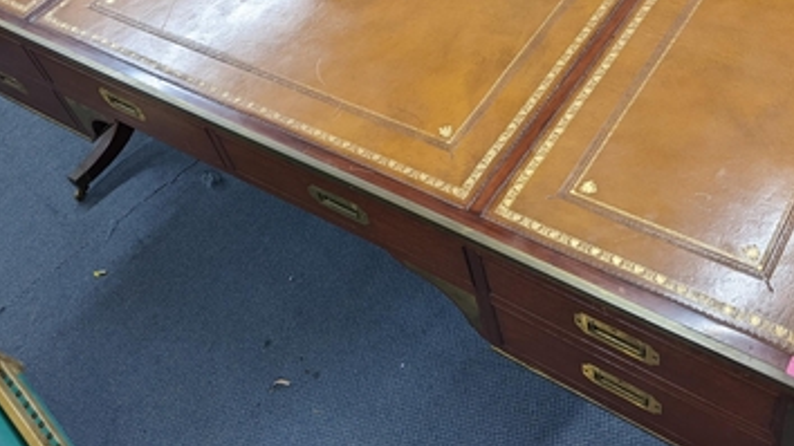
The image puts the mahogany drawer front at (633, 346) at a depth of 1.64 m.
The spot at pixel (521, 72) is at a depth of 1.86 m.
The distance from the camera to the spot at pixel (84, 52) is 2.09 m.
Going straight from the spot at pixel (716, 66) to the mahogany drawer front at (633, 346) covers 0.43 m.
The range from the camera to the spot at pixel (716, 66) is 1.80 m.
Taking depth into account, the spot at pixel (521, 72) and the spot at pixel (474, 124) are 0.12 m apart.
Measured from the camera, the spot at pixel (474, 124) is 1.81 m away.
